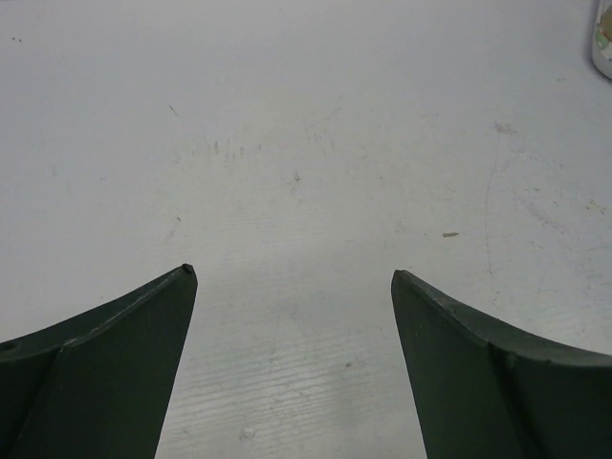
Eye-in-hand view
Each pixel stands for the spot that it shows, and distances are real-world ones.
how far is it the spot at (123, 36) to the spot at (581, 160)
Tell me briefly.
~44.9 cm
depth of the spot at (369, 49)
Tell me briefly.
Roughly 38.3 cm.
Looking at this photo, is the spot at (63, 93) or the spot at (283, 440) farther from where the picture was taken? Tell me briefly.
My answer is the spot at (63, 93).
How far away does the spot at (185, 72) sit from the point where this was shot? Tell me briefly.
That's 35.7 cm.
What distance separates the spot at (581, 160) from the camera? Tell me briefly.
Depth: 31.8 cm.
